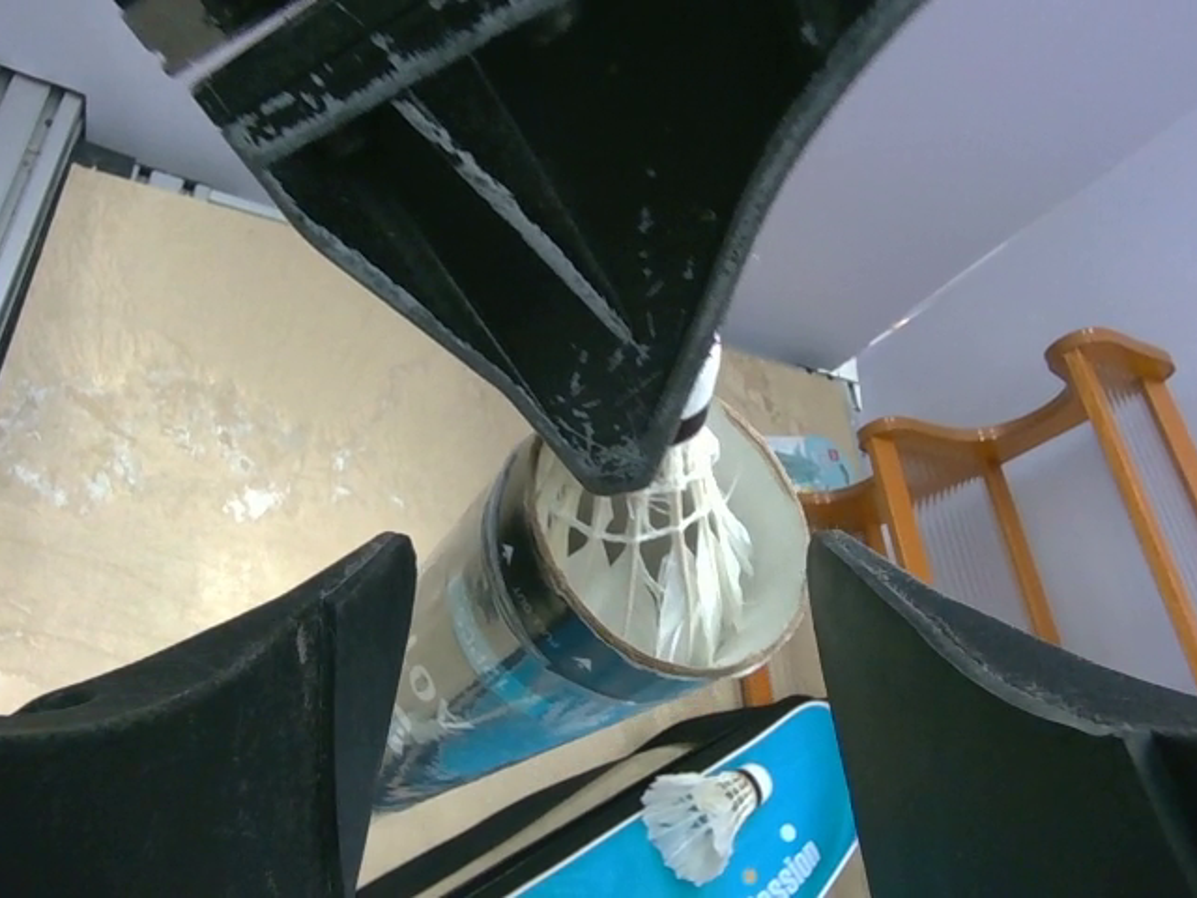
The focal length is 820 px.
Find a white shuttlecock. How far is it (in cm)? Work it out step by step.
Position in the image: (700, 805)
Edge pixels: (655, 782), (736, 832)
Apparent span = sqrt((736 - 655)**2 + (832 - 782)**2) = 95 px
True span ~ 5.7 cm
Distance = focal length * true span / apparent span = 820 * 5.7 / 95 = 49.2 cm
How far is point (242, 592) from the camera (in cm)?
48.6
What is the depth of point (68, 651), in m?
0.429
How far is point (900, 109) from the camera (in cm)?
61.5
